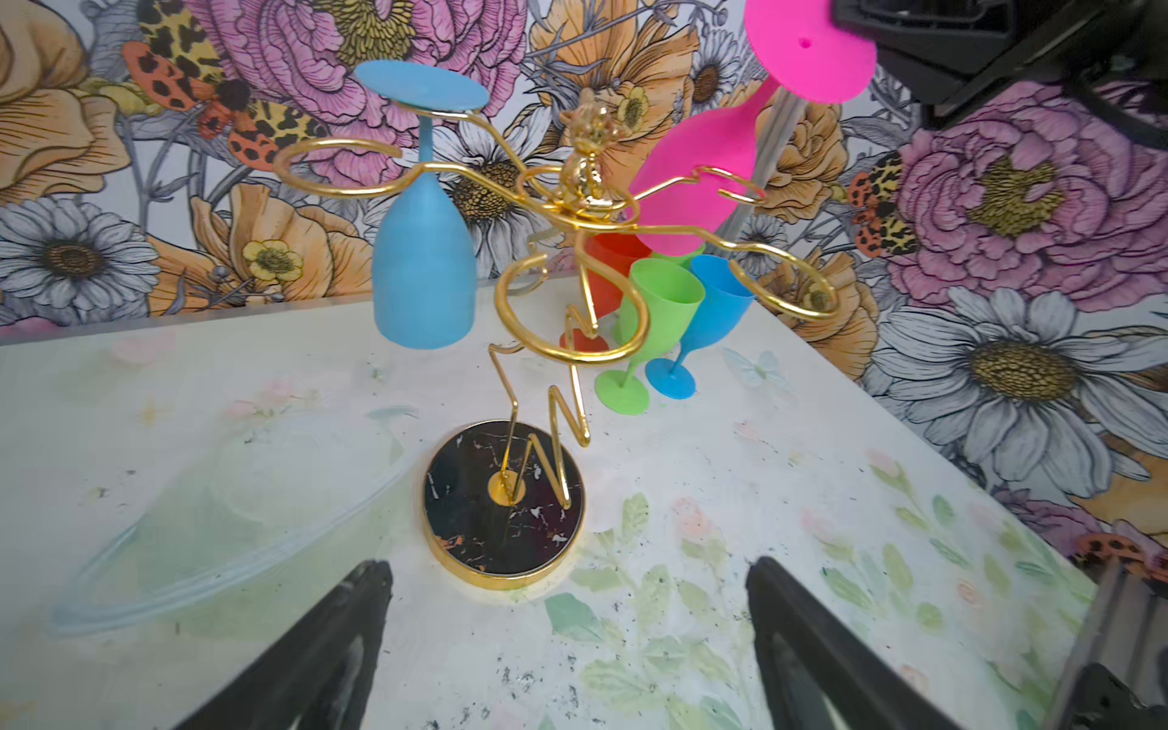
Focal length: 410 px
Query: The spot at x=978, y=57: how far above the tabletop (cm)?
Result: approximately 38.9 cm
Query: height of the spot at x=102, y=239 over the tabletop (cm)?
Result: approximately 7.6 cm
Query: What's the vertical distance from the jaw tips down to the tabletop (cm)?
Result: approximately 27.5 cm
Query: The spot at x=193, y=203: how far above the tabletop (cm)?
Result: approximately 11.2 cm
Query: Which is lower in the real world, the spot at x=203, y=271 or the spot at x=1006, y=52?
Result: the spot at x=203, y=271
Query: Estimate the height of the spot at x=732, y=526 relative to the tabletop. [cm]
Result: approximately 0.0 cm
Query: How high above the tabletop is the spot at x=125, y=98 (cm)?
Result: approximately 20.5 cm
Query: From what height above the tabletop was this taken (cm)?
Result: approximately 37.3 cm
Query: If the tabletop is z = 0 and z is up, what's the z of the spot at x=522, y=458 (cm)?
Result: approximately 2.2 cm
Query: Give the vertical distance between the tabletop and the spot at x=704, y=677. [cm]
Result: approximately 0.0 cm
